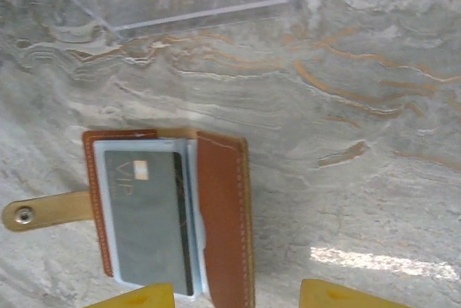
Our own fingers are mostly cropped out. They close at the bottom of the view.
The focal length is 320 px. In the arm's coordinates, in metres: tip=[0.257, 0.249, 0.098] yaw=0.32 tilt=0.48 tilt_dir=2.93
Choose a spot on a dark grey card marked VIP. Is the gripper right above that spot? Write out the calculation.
Dark grey card marked VIP: at (146, 224)
Spot straight below the gripper: (302, 211)
Error right in the picture ~ -0.089 m
Error up in the picture ~ -0.013 m
Picture right, in the arm's axes = (cos(yaw), sin(yaw)) = (cos(0.32), sin(0.32)) = (0.949, 0.315)
Picture up, in the arm's axes = (-sin(yaw), cos(yaw)) = (-0.315, 0.949)
Move = error right * picture right + error up * picture up = -0.089 * (0.949, 0.315) + (-0.013) * (-0.315, 0.949) = (-0.080, -0.040) m
Target = tip + move = (0.257, 0.249) + (-0.080, -0.040) = (0.177, 0.209) m
Distance to move = sqrt((-0.080)**2 + (-0.040)**2) = 0.089 m
Lined up (within 0.02 m)? 0.089 >= 0.02, so no
